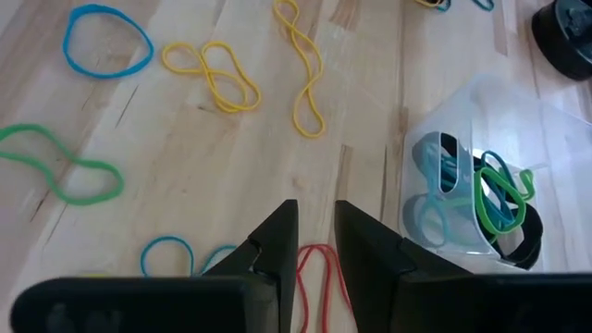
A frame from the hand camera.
(1) What distance separates the point at <390, 96> from the camera?
Solution: 11.7 in.
(2) how far apart the point at <120, 251> and the point at <503, 97>
Solution: 16.8 in.
(3) Tell me how far into the scene the point at <445, 94> sits, measured from the camera.
Solution: 12.9 in.
(4) Under 29 in from the camera, the point at <503, 97>?
Solution: Yes.
